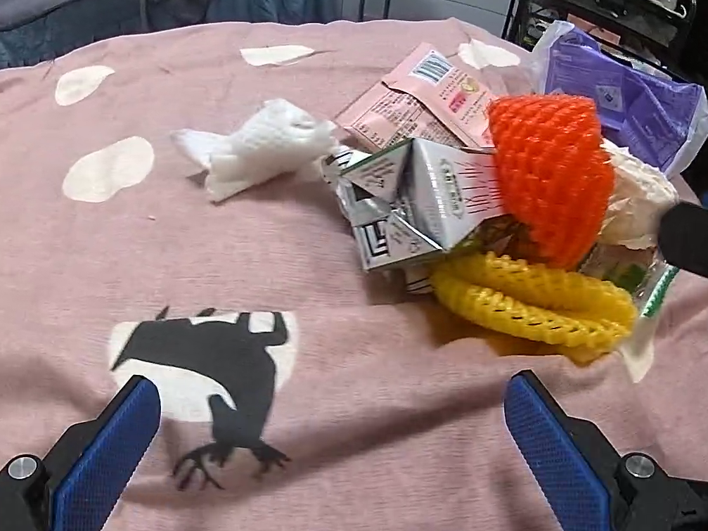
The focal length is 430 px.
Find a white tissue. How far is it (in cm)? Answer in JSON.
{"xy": [278, 139], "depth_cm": 21.2}
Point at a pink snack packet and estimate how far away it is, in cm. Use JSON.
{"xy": [427, 98], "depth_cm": 27.1}
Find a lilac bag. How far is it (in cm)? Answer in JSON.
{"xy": [657, 117], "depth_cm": 23.8}
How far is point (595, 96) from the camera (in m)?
0.274
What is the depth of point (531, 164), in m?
0.158
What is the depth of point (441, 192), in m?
0.156
